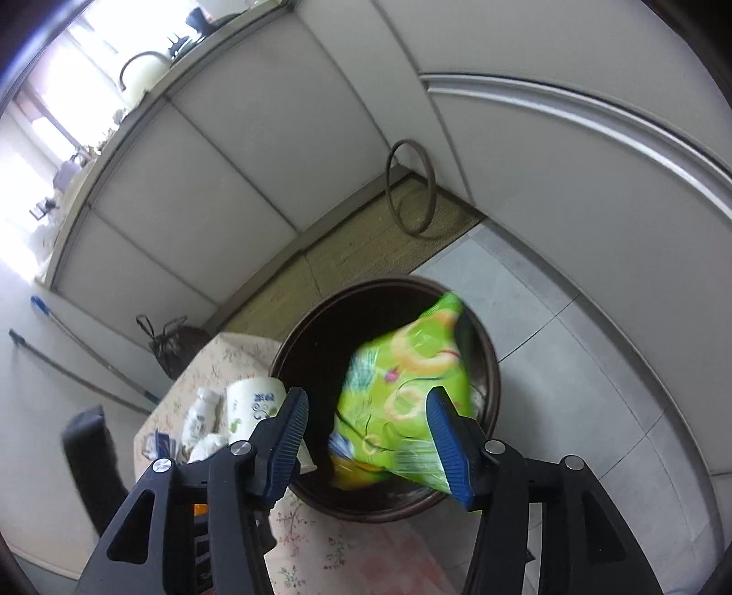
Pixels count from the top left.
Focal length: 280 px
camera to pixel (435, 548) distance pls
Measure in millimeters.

That's 362 mm.

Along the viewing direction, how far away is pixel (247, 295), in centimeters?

96.3 cm, roughly.

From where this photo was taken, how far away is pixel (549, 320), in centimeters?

It's 46.1 cm away.

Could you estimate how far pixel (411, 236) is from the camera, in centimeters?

The depth is 74.4 cm.

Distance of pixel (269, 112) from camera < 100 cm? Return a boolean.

True

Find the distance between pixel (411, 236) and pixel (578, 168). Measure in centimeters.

I'd say 54.6 cm.

